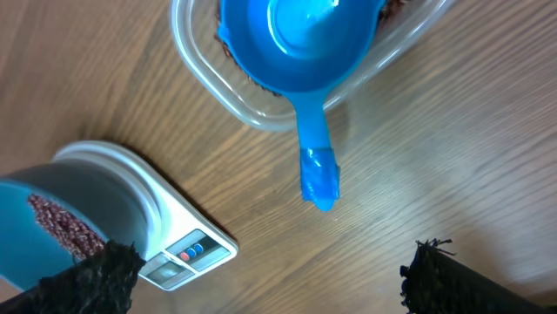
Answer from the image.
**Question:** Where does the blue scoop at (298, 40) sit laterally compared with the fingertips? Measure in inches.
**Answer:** 0.6 inches to the right

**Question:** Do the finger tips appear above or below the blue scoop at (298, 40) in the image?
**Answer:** below

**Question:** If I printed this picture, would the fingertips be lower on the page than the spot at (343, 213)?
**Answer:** yes

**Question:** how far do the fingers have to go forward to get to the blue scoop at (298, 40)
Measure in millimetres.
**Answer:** 126 millimetres

